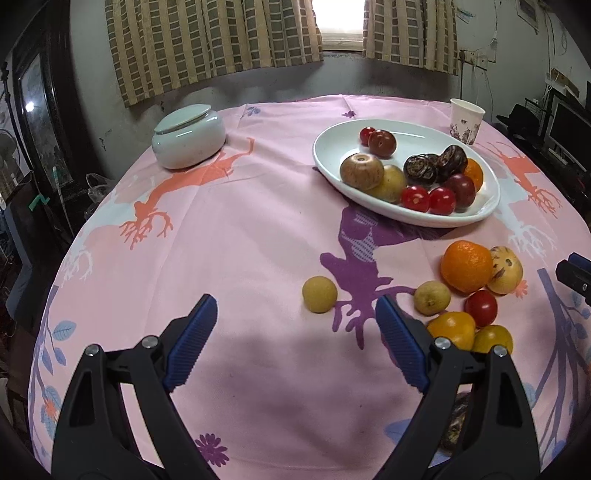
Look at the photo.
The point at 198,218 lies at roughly 24 cm from the camera.
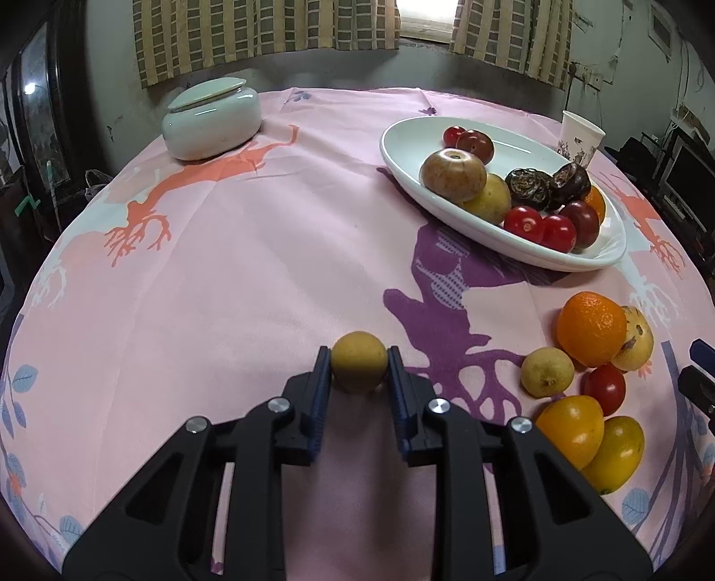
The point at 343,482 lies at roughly 9 cm from the camera.
